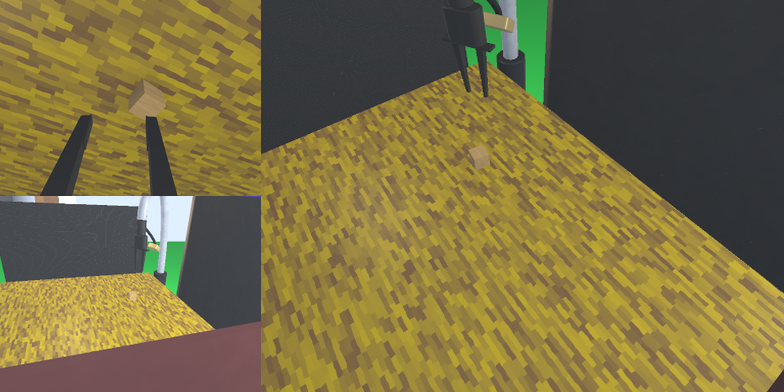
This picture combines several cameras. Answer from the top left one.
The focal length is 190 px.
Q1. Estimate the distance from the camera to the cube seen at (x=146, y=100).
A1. 0.245 meters

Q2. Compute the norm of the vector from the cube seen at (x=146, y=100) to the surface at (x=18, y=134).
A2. 0.240 meters

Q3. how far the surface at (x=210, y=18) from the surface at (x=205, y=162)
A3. 0.271 meters

